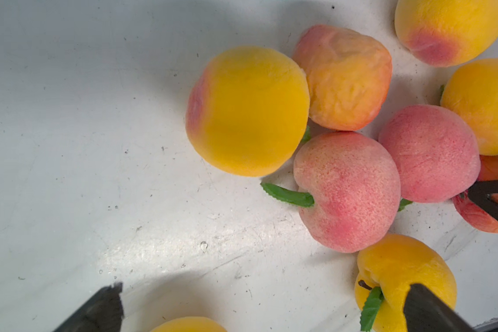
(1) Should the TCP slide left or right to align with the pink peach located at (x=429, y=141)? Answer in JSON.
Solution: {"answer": "right"}
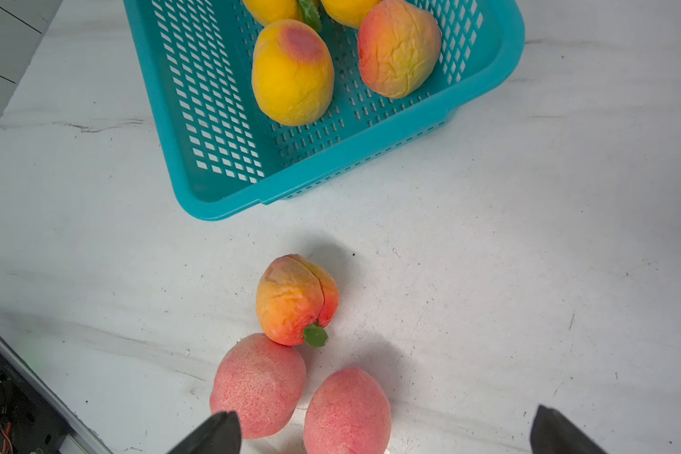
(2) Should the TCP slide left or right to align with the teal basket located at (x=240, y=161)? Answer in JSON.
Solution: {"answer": "left"}
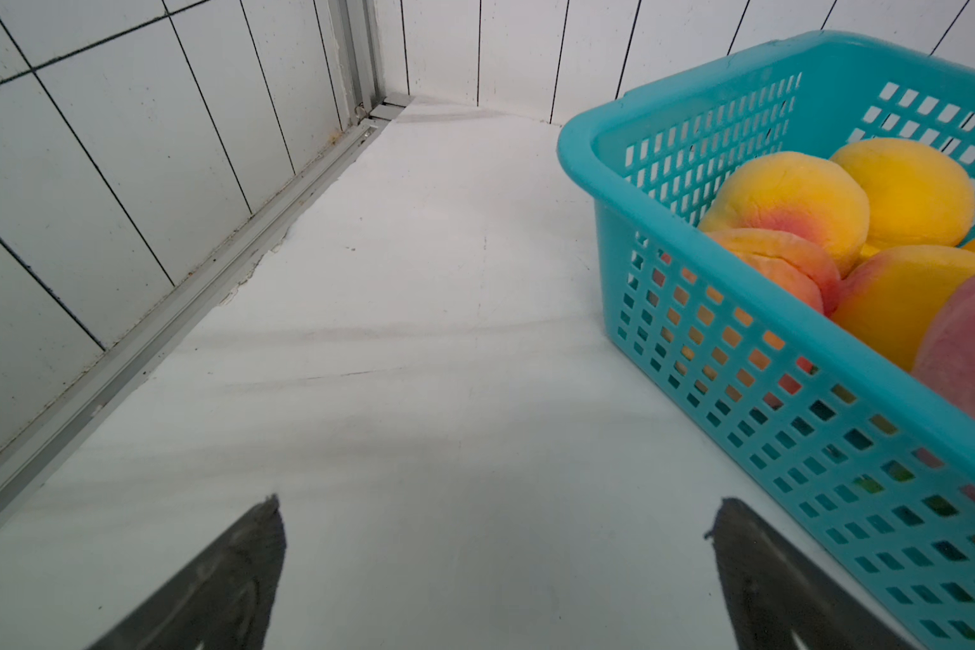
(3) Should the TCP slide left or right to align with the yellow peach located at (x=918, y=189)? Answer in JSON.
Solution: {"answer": "right"}
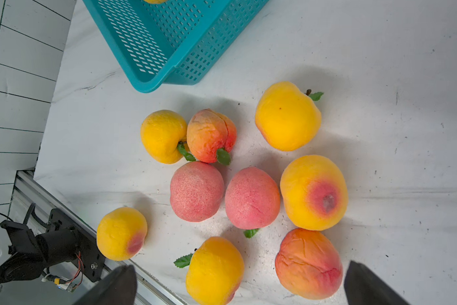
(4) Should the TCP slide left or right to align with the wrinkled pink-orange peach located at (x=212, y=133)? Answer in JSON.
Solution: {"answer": "left"}
